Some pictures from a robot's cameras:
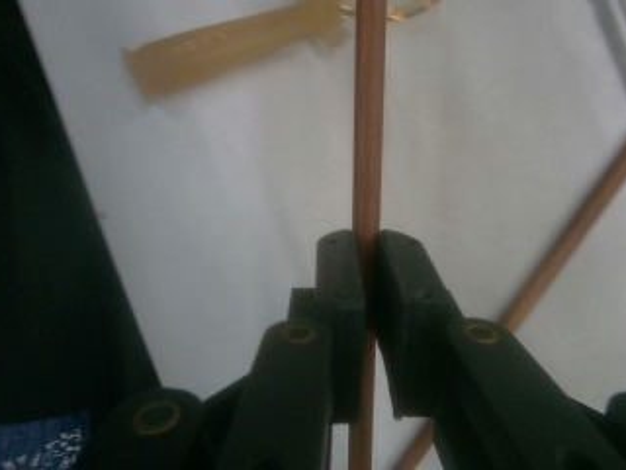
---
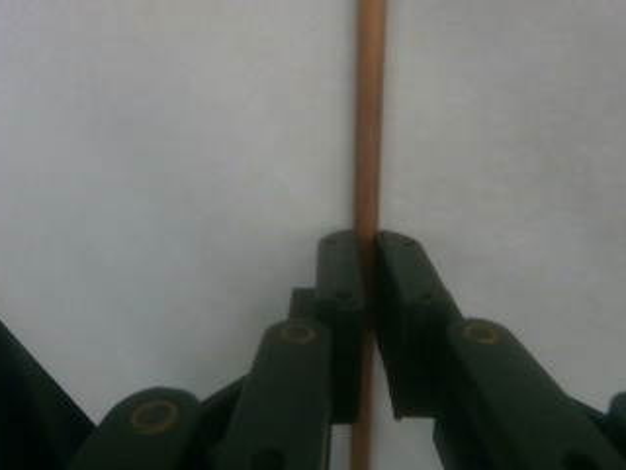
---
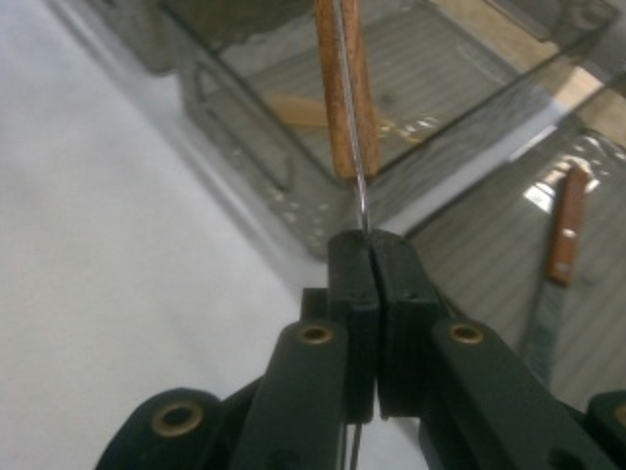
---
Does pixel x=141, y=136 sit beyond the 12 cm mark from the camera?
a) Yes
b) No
a) Yes
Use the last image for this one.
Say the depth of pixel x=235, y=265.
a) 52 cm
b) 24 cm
b) 24 cm
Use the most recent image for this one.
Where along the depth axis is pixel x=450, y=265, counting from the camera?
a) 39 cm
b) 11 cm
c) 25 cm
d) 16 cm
c) 25 cm
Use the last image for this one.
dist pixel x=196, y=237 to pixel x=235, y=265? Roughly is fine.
3 cm
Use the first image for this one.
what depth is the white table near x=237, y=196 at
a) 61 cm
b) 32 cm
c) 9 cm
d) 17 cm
d) 17 cm
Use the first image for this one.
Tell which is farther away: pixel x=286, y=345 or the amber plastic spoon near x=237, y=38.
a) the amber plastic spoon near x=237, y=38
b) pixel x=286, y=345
a) the amber plastic spoon near x=237, y=38
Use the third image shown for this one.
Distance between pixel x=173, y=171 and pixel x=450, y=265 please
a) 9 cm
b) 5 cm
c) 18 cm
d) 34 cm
c) 18 cm
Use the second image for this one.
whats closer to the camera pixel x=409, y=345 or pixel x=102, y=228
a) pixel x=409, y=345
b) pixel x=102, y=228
a) pixel x=409, y=345
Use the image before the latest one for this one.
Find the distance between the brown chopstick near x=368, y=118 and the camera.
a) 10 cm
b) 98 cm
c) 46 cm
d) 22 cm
a) 10 cm
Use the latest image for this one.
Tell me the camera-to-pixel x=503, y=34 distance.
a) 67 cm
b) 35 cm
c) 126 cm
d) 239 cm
b) 35 cm
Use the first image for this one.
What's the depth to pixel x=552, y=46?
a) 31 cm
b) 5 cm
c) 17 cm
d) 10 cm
c) 17 cm
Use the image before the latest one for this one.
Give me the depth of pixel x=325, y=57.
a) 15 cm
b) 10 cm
b) 10 cm
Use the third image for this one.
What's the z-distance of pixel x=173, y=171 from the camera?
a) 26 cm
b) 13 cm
a) 26 cm
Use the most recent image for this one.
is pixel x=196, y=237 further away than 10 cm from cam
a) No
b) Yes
b) Yes
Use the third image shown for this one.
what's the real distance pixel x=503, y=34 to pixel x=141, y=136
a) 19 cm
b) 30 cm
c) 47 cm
b) 30 cm
